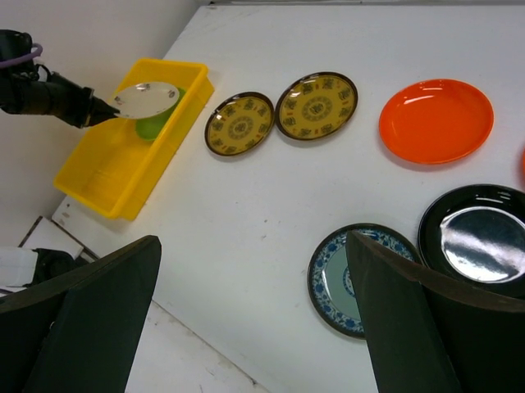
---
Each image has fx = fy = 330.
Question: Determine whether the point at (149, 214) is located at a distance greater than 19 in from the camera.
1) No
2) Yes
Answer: 2

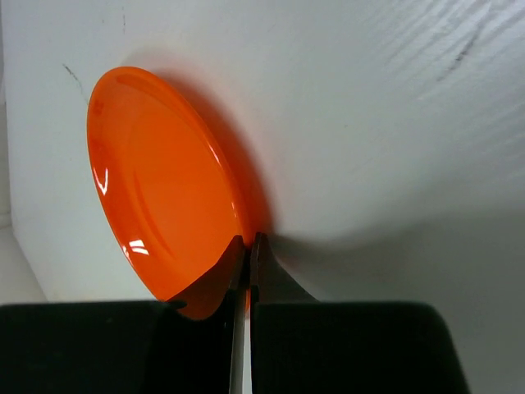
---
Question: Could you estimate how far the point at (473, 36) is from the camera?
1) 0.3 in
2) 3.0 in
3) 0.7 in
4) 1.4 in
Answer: 2

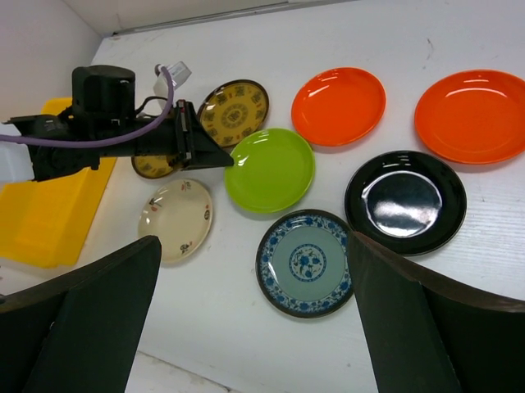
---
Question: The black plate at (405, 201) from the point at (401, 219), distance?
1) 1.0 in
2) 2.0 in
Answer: 1

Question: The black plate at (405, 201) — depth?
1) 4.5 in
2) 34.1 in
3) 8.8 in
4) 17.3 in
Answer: 4

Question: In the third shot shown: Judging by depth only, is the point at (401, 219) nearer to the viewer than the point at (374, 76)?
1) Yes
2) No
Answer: 1

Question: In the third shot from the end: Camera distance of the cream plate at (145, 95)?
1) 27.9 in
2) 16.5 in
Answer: 1

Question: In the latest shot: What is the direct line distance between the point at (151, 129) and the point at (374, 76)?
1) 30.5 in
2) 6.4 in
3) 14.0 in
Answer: 3

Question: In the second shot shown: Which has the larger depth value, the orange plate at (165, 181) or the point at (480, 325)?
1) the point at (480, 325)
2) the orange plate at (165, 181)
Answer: 2

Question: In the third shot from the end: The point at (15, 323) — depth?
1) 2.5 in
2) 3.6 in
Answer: 1

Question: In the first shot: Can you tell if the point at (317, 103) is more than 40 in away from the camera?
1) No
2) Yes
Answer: 1

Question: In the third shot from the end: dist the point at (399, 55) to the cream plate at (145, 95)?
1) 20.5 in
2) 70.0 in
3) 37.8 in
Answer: 1

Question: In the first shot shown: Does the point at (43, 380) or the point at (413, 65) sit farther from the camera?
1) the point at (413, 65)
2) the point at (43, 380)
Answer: 1

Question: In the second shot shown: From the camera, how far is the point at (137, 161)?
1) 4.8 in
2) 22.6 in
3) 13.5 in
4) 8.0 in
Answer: 4

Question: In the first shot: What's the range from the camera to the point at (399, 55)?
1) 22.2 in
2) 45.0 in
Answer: 1

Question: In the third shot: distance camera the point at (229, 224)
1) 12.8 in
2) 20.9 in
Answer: 2

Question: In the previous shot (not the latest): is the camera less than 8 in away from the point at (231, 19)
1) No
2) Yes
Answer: 2

